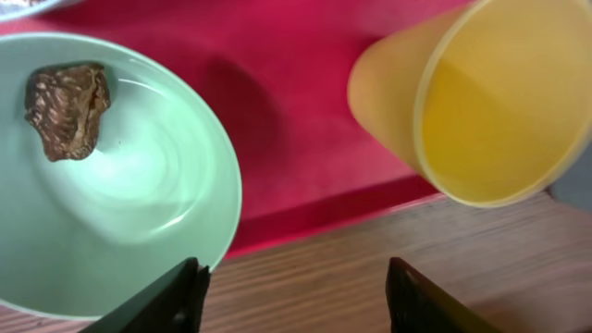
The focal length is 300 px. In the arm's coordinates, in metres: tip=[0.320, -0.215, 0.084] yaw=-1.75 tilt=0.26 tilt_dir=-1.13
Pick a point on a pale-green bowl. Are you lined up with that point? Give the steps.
Pale-green bowl: at (112, 214)
Spot straight below the gripper: (262, 178)
Gap right in the picture ≈ -0.085 m
Gap up in the picture ≈ -0.015 m
Picture right, in the arm's axes = (cos(yaw), sin(yaw)) = (cos(-1.75), sin(-1.75)) = (-0.178, -0.984)
Picture up, in the arm's axes = (-sin(yaw), cos(yaw)) = (0.984, -0.178)
Move = gap right × picture right + gap up × picture up = -0.085 × (-0.178, -0.984) + (-0.015) × (0.984, -0.178) = (0.000, 0.086) m
New position = tip + move = (0.320, -0.215) + (0.000, 0.086) = (0.320, -0.129) m
Distance to move = √(0.000² + 0.086²) = 0.086 m
Lined up (within 0.02 m)? 0.086 ≥ 0.02, so no
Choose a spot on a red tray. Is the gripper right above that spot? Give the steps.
Red tray: at (264, 54)
Spot straight below the gripper: (262, 178)
Gap right in the picture ≈ 0.002 m
Gap up in the picture ≈ 0.071 m
Picture right, in the arm's axes = (cos(yaw), sin(yaw)) = (cos(-1.75), sin(-1.75)) = (-0.178, -0.984)
Picture up, in the arm's axes = (-sin(yaw), cos(yaw)) = (0.984, -0.178)
Move = gap right × picture right + gap up × picture up = 0.002 × (-0.178, -0.984) + 0.071 × (0.984, -0.178) = (0.070, -0.015) m
New position = tip + move = (0.320, -0.215) + (0.070, -0.015) = (0.390, -0.230) m
Distance to move = √(0.070² + (-0.015)²) = 0.072 m
Lined up (within 0.02 m)? 0.072 ≥ 0.02, so no
